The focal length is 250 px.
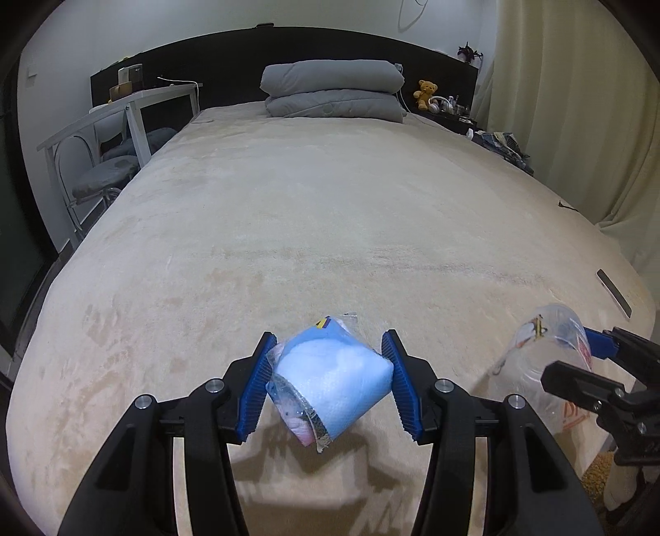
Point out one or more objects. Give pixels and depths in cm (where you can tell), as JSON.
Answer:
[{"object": "small orange teddy bear", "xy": [425, 93], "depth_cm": 147.1}, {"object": "beige plush bed cover", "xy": [330, 231], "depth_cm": 30.8}, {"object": "dark headboard", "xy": [231, 62]}]

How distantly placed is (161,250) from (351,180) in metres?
0.326

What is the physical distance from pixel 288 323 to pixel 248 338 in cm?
3.6

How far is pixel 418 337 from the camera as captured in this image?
215mm

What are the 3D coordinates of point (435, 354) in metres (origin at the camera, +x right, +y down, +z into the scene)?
(0.091, 0.069, 0.203)

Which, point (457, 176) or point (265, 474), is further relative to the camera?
point (457, 176)

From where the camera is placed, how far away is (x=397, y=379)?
0.090 meters

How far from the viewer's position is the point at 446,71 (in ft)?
4.569

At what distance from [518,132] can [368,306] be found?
185.1cm

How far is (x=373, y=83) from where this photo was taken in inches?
36.91

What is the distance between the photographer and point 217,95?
4.057 feet

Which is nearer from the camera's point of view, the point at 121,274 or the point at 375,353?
the point at 375,353

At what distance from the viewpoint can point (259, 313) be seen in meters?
0.216

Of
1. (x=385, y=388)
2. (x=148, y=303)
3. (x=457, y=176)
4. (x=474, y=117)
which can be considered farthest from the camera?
(x=474, y=117)

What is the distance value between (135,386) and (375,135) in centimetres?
85.1

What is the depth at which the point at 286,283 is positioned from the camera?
0.242 m

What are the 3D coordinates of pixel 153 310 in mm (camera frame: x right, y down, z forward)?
(-172, 34, 201)

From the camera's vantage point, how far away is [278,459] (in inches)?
5.32
